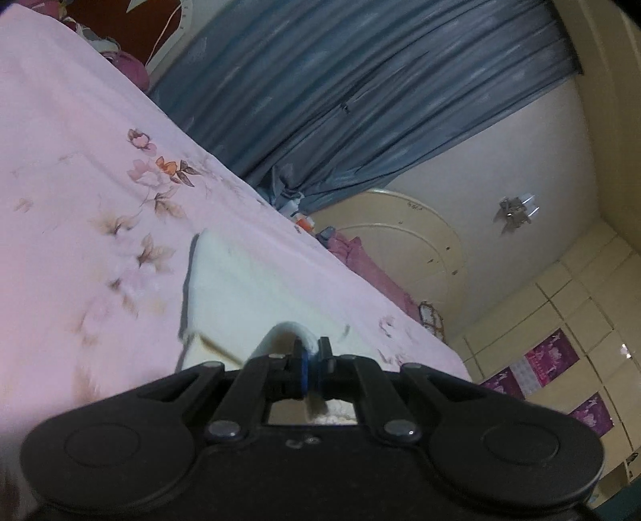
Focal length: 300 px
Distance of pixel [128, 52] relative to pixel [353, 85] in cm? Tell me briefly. Looks like 121 centimeters.
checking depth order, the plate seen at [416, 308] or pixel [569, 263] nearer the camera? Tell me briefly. I can't tell, because I don't see any plate.
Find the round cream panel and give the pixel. [405, 240]
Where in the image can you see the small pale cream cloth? [244, 292]
